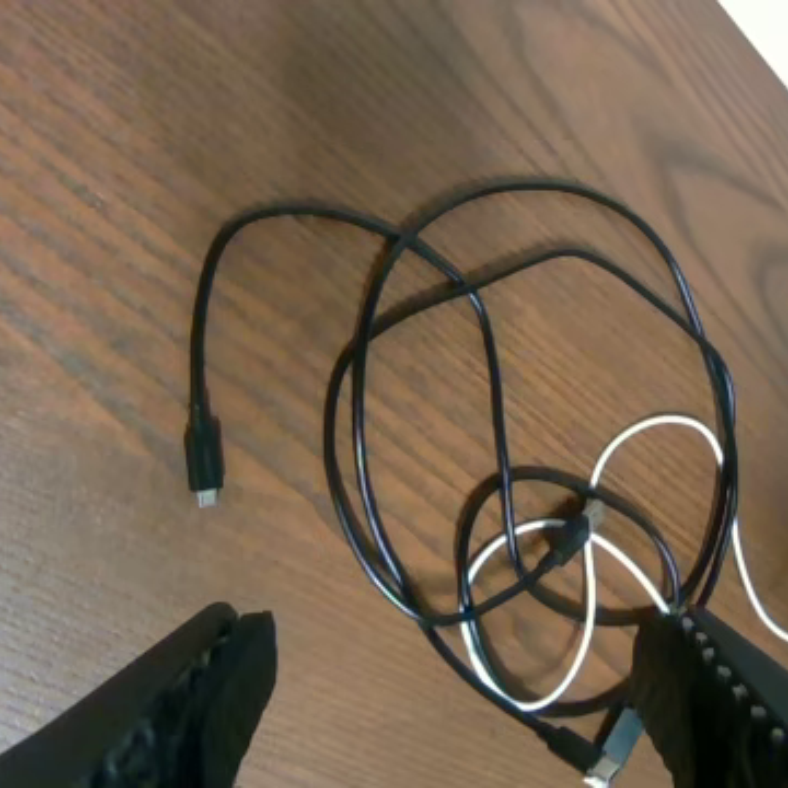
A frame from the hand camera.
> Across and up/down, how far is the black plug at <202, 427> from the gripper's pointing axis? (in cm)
8.9 to the left and 4.8 down
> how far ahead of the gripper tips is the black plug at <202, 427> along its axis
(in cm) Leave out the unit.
14.8
